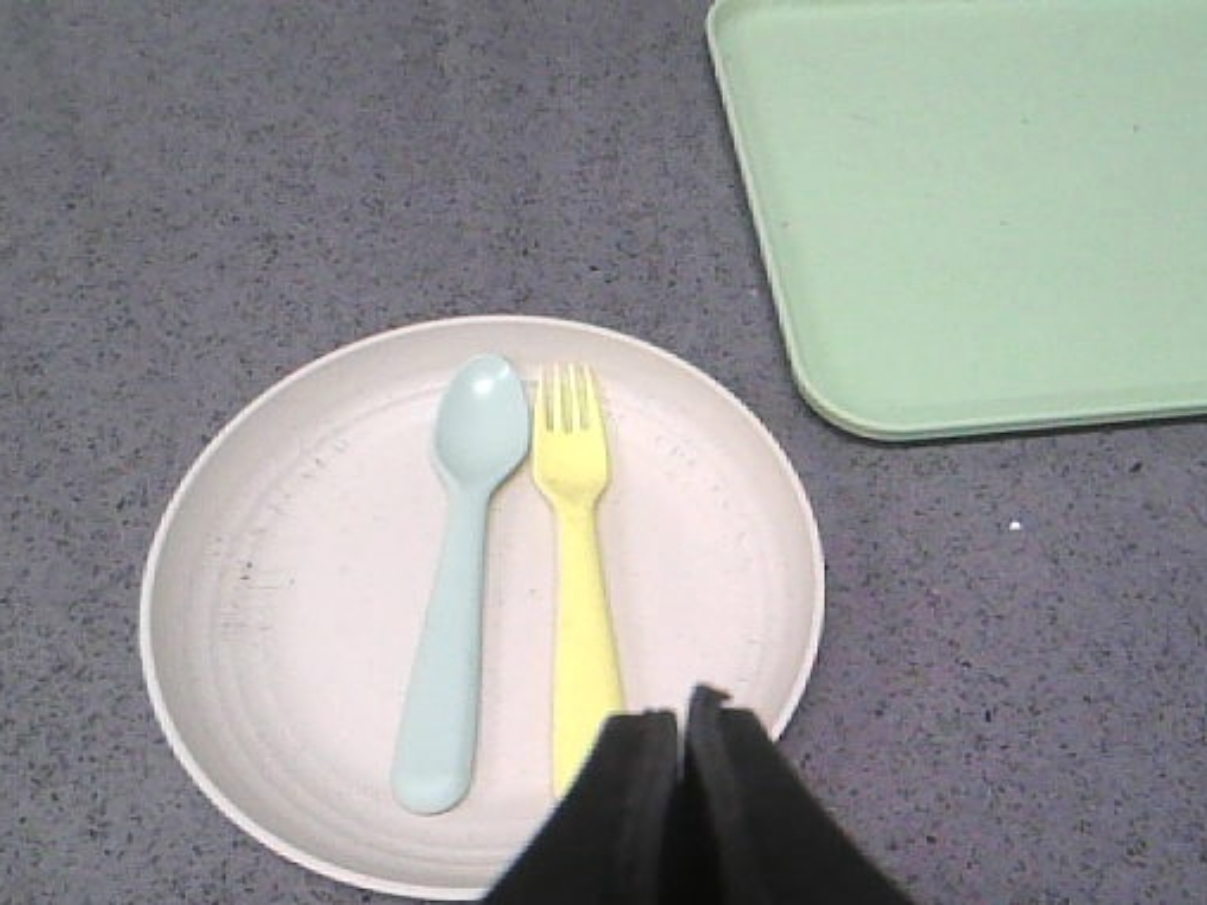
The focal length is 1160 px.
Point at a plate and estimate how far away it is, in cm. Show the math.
Position in the image: (293, 552)
Edge pixels: (173, 750), (763, 427)
Size in pixels = √((763 - 173)² + (750 - 427)²) = 673 px
True size ≈ 19.8 cm
Distance from the camera = focal length · true size / size in pixels = 1160 · 19.8 / 673 = 34.1 cm
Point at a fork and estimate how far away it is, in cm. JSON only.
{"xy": [569, 464], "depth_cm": 39.3}
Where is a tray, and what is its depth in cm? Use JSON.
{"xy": [1039, 212], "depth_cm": 47.9}
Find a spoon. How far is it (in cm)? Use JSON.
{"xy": [483, 409], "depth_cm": 39.8}
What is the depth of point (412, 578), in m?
0.38
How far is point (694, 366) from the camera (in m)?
0.40
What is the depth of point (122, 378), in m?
0.41
